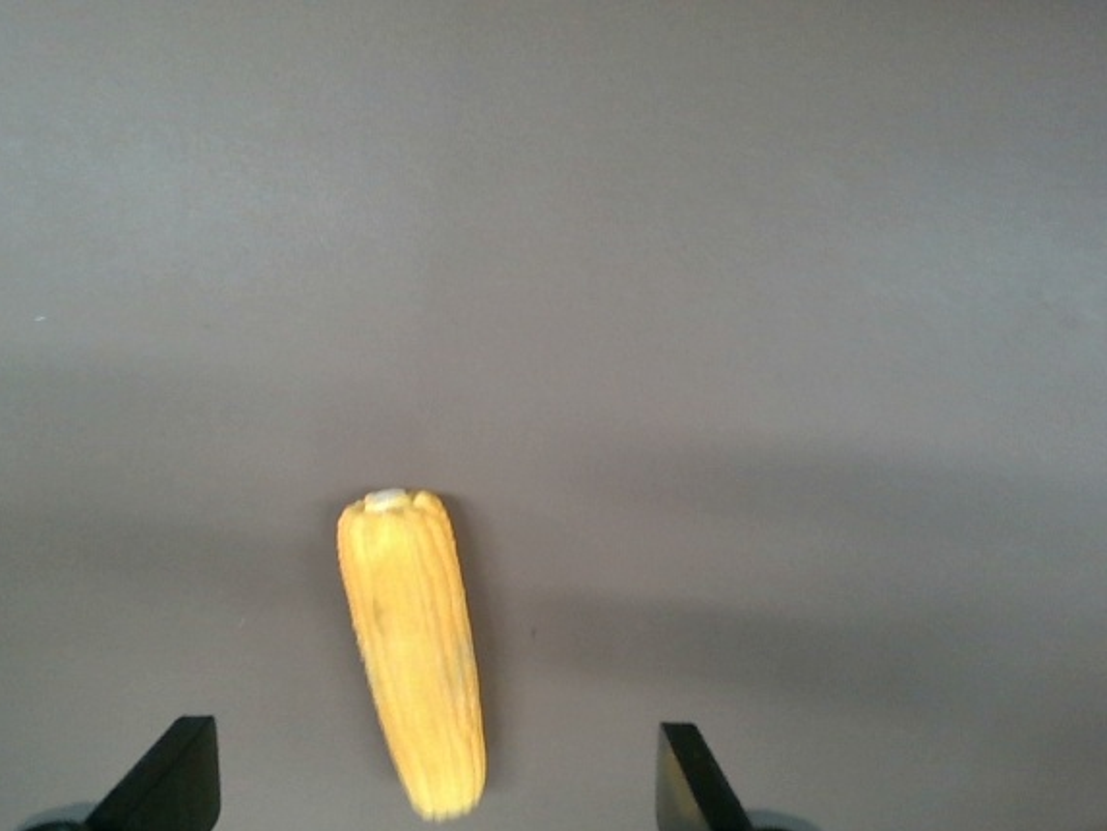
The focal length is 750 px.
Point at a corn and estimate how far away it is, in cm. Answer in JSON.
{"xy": [397, 540], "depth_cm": 31.7}
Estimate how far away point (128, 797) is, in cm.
11.9
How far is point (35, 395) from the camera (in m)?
0.354
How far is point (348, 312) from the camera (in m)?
0.337
